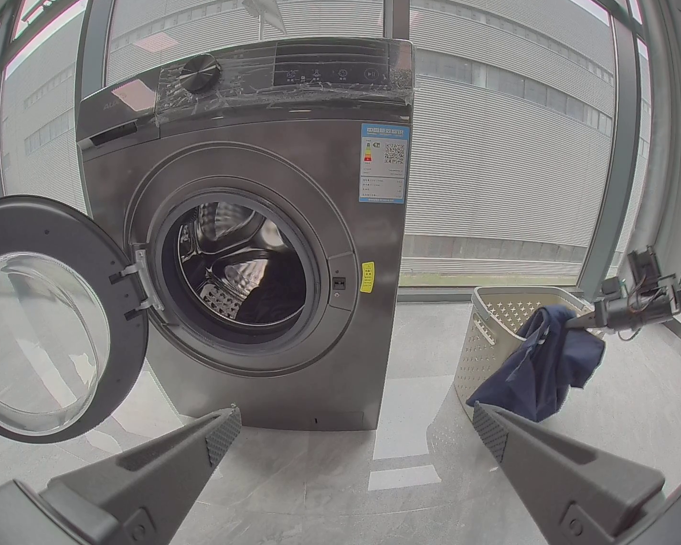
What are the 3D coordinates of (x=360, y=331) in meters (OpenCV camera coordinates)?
(0.037, 0.109, 0.447)

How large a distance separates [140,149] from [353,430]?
2.529 feet

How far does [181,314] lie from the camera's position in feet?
1.473

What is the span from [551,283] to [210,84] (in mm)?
1911

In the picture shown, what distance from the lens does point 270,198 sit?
0.360 metres

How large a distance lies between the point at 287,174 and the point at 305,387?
0.431m

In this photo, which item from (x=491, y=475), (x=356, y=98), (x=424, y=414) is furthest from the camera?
(x=424, y=414)

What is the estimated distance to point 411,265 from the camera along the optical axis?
1.254m

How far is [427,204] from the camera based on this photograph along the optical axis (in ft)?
3.687

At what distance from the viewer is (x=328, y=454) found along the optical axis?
0.544 meters

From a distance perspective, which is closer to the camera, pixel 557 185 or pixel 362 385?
pixel 362 385

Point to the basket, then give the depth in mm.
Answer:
[492, 325], 513 mm

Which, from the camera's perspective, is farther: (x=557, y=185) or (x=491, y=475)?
(x=557, y=185)

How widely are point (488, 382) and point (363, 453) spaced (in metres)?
0.361

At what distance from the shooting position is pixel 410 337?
3.231 ft

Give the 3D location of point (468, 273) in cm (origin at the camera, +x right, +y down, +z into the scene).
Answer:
(70.9, 0.3, 127.6)

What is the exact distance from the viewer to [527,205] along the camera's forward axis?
1110 mm

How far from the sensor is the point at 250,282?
28.36 inches

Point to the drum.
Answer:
(239,268)
